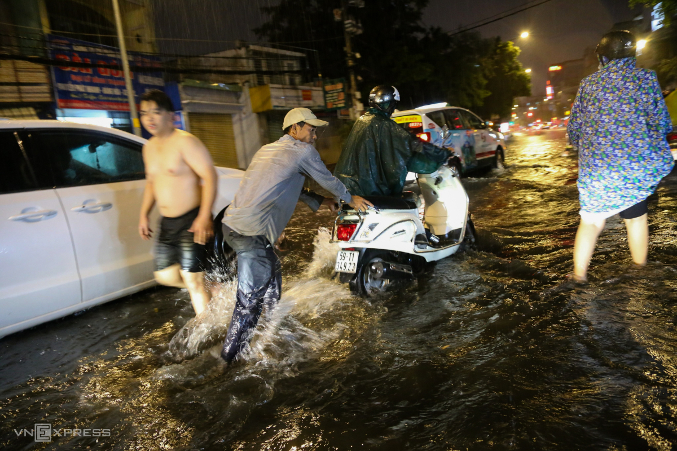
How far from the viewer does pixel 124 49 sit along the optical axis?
12875 mm

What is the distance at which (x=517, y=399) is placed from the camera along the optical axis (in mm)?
2312

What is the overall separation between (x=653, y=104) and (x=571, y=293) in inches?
59.3

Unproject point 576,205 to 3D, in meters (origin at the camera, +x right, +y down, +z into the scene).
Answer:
(3.62, -0.30, 7.05)

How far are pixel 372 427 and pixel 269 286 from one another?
113cm

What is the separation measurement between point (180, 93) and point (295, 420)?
16628 millimetres

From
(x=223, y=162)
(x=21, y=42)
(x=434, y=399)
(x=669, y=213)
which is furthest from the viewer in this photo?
(x=223, y=162)

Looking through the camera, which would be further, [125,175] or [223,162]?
[223,162]

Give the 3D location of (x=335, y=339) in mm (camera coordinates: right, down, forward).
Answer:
(-18, 795, 3242)

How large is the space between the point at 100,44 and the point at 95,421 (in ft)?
47.9

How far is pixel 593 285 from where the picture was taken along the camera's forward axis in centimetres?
365

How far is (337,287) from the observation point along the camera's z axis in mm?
4078

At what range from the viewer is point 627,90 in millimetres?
3373

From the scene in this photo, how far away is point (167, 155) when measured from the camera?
309 cm

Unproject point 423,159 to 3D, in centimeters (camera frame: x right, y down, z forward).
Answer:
(74, -57, 403)

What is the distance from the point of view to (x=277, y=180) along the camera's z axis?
2.79 metres

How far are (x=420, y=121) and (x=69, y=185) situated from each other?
23.0 ft

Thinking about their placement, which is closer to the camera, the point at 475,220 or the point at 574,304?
the point at 574,304

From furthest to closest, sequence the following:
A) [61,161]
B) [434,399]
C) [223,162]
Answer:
[223,162], [61,161], [434,399]

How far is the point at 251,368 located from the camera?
2.88 metres

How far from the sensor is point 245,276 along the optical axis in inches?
112

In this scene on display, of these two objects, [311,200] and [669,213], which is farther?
[669,213]

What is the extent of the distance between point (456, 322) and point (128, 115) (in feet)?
48.1
